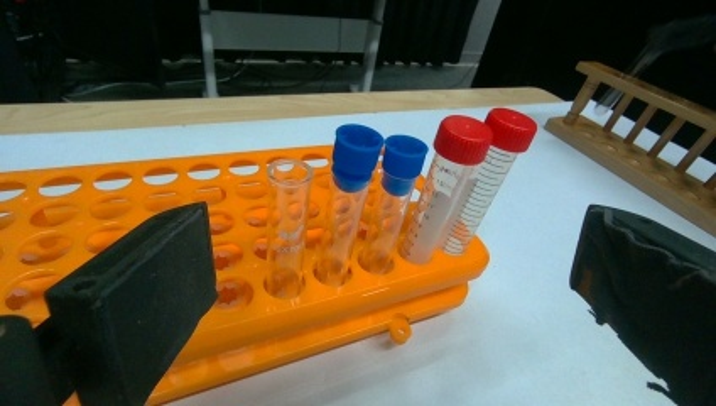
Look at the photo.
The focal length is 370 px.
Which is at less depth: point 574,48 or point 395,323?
Point 395,323

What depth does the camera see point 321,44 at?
171.4cm

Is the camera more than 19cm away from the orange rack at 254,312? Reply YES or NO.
NO

